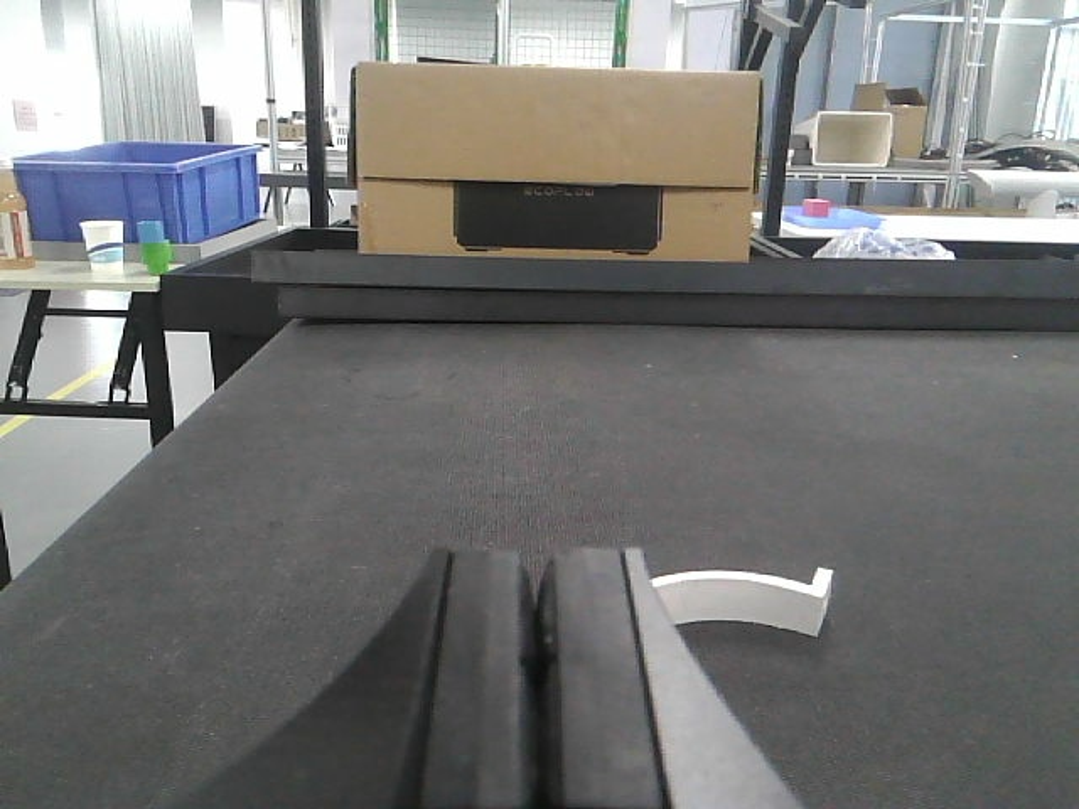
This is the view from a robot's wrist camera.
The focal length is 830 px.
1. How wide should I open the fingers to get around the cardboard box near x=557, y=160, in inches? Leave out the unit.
8.1
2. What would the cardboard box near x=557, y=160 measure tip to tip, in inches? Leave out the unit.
18.0
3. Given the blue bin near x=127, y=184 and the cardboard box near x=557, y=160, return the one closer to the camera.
cardboard box
